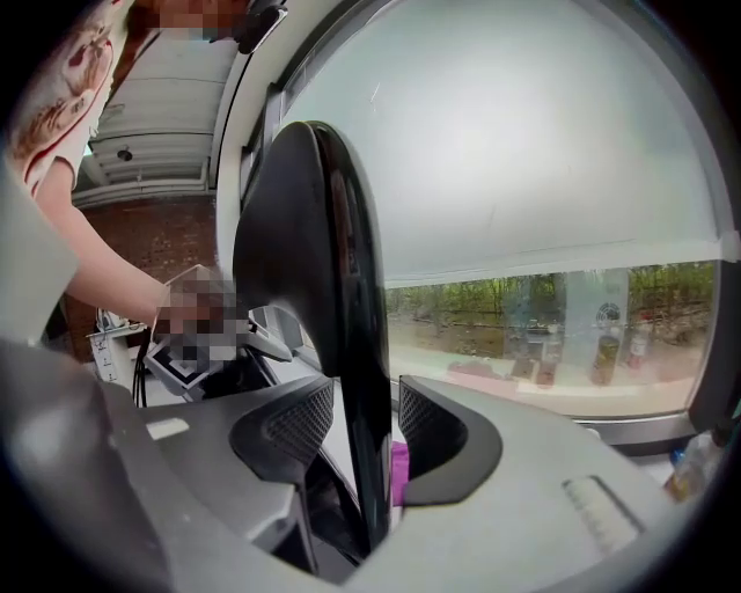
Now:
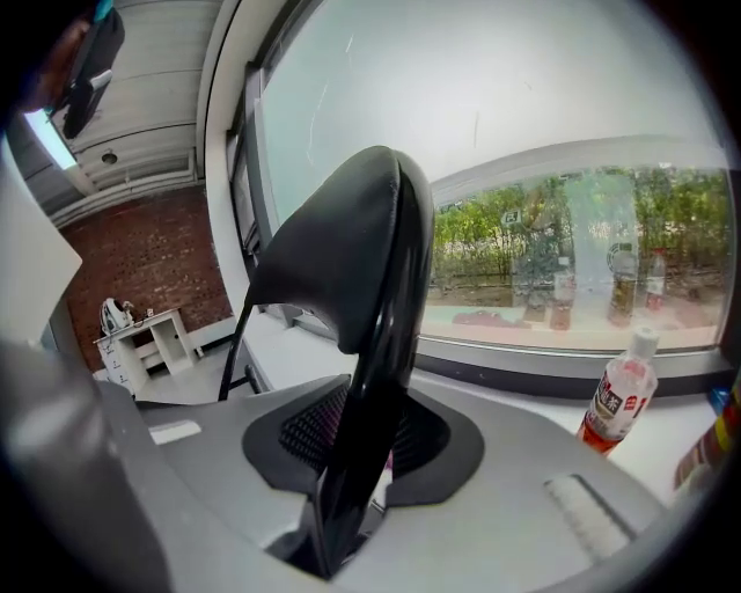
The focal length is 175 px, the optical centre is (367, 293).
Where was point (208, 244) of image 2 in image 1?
[212, 256]
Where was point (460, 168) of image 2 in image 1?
[471, 248]
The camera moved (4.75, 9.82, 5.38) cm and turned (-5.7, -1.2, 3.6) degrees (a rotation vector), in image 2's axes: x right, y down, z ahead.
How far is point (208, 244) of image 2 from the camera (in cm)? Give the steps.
Same point in image 1: (212, 256)
Lens distortion: too large to triangulate
Depth by eye ≈ 202.2 cm
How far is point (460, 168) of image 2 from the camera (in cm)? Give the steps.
Same point in image 1: (471, 248)
Lens distortion: too large to triangulate
Depth by eye ≈ 28.0 cm
